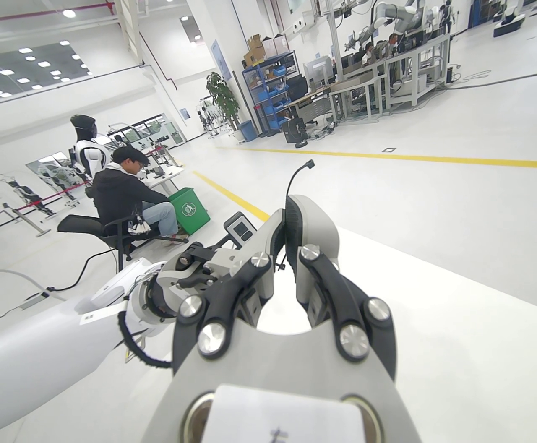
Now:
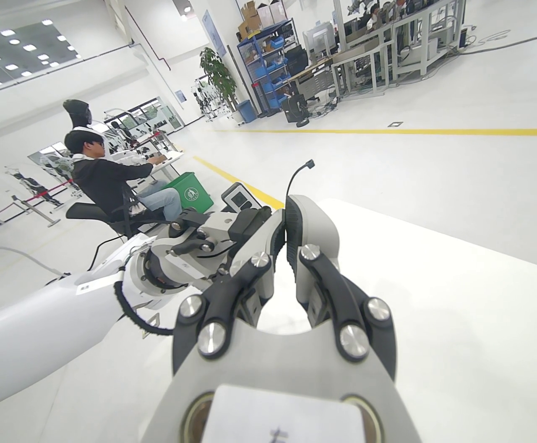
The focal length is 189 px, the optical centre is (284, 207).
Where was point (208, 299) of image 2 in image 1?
on the gripper
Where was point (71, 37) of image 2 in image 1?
[85, 56]
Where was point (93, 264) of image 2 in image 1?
[81, 279]
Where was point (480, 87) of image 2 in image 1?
[467, 119]
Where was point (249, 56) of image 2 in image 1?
[253, 81]
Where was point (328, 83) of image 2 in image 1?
[326, 109]
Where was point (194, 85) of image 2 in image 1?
[198, 104]
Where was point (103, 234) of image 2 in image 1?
[93, 247]
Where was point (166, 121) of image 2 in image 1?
[168, 136]
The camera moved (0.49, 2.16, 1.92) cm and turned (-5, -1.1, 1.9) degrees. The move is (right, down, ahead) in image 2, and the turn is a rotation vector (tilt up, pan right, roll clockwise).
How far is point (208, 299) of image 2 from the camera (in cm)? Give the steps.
In image 1: it moves with the camera, so can't triangulate
Depth by eye ≈ 7.5 cm
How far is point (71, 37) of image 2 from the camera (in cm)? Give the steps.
In image 1: (85, 56)
Lens distortion: too large to triangulate
Depth by eye ≈ 455.3 cm
